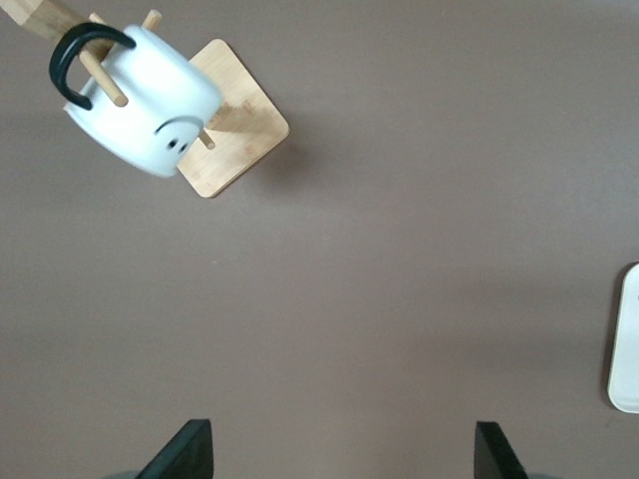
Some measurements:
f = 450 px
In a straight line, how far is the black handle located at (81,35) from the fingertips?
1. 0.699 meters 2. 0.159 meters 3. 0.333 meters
3
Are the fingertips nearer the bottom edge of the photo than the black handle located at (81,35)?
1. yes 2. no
1
